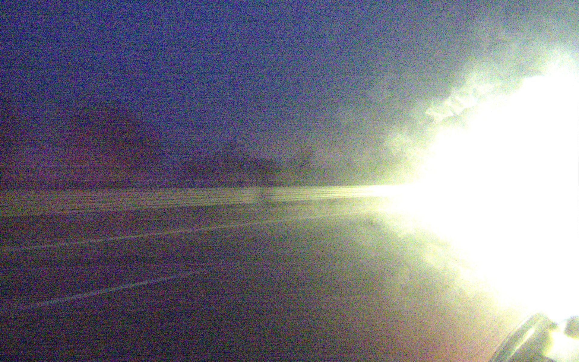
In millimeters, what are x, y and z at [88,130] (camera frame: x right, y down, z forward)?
(-30403, -6940, 46201)

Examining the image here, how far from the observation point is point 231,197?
43.9 ft

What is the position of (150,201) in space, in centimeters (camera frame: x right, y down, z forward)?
(-500, 87, 1112)

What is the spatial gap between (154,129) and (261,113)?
199 feet

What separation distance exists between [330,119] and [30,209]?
10282 millimetres

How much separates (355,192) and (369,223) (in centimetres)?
902

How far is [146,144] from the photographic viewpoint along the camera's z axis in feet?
202

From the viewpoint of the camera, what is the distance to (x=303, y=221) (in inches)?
411

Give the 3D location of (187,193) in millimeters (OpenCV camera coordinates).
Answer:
(-3943, 614, 12034)

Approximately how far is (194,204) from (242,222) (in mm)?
2989

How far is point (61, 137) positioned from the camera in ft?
39.5

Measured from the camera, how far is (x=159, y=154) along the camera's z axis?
64602mm

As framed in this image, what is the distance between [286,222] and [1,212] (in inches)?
327

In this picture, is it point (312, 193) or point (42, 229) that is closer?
point (42, 229)

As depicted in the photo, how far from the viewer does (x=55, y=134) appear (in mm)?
11928

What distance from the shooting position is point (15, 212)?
8.69 m

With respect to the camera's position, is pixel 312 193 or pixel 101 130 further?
pixel 101 130

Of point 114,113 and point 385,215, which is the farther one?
point 114,113

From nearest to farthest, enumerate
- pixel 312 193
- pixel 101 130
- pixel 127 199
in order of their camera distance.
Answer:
pixel 127 199, pixel 312 193, pixel 101 130

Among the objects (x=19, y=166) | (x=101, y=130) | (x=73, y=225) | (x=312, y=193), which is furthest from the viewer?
(x=101, y=130)

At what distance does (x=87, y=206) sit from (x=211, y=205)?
15.3 feet

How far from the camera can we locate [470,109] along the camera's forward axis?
2.66 meters

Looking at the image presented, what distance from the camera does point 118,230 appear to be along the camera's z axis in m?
10.4
